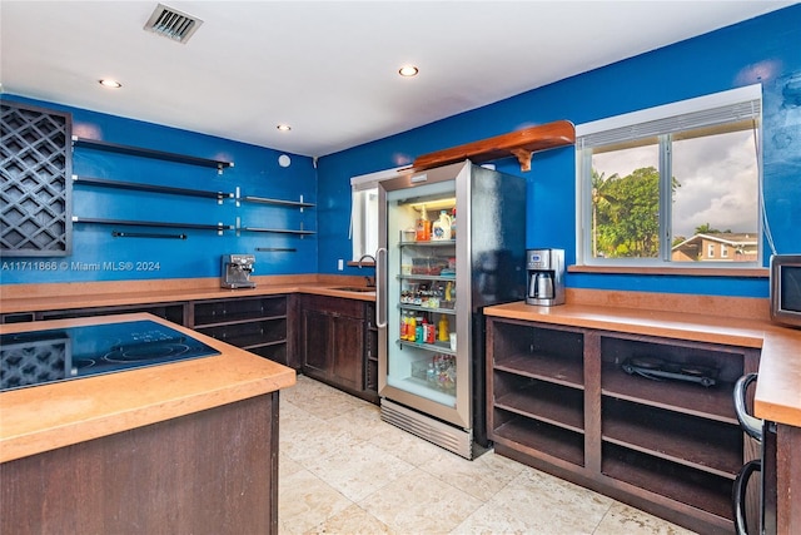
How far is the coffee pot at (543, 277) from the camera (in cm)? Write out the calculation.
Opposite edges: (545, 248), (545, 306)
Physical size ≈ 38.0 cm
Size in the image = 306 - 248 = 58 px
Focal length ≈ 400 px
Distance = focal length × physical size / size in the image = 400 × 38.0 / 58 = 262.1 cm
